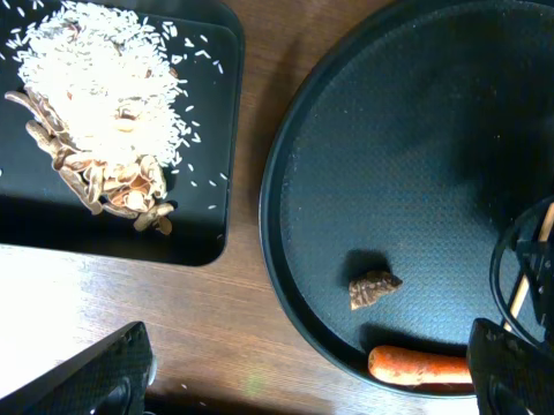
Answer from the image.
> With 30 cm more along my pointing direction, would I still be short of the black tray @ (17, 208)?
No
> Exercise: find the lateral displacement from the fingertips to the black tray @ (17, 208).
24.4 cm to the left
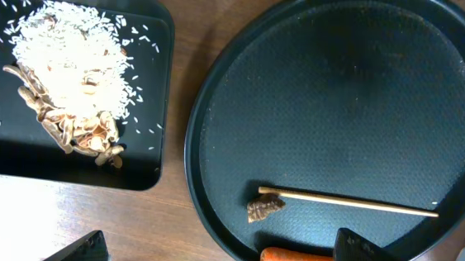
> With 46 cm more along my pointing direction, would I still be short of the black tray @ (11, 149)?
No
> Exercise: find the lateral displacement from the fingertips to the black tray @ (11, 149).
24.4 cm to the left
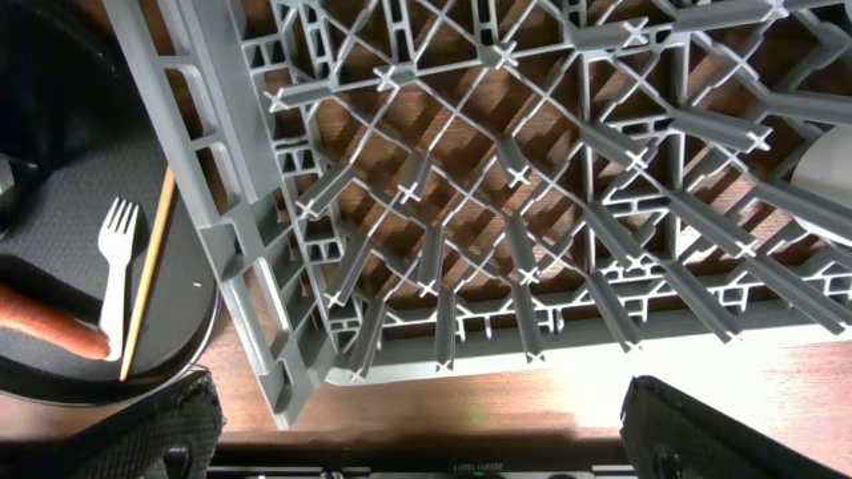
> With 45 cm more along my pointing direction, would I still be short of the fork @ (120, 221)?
No
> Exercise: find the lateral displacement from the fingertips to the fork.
23.1 cm to the left
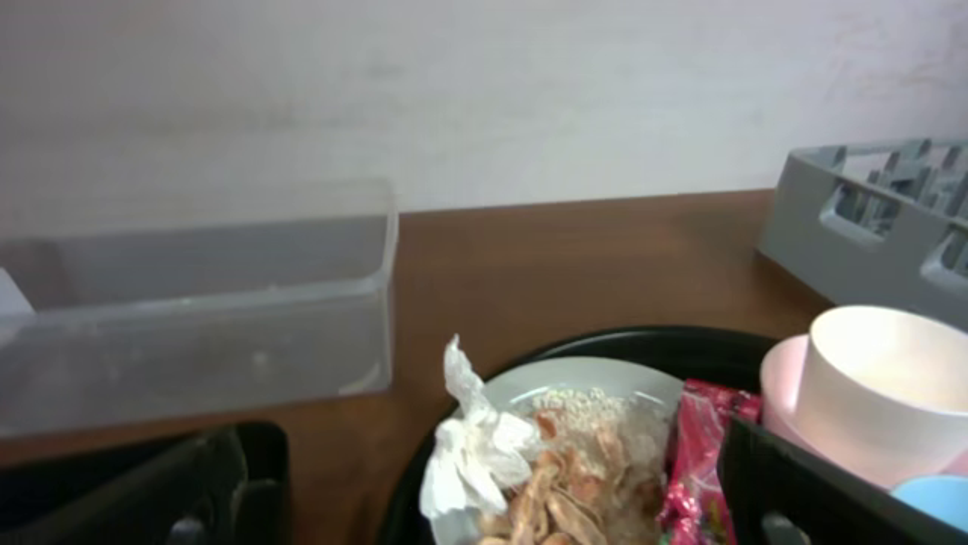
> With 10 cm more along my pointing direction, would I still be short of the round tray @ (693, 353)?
Yes
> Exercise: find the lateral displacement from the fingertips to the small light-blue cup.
16.4 cm to the right
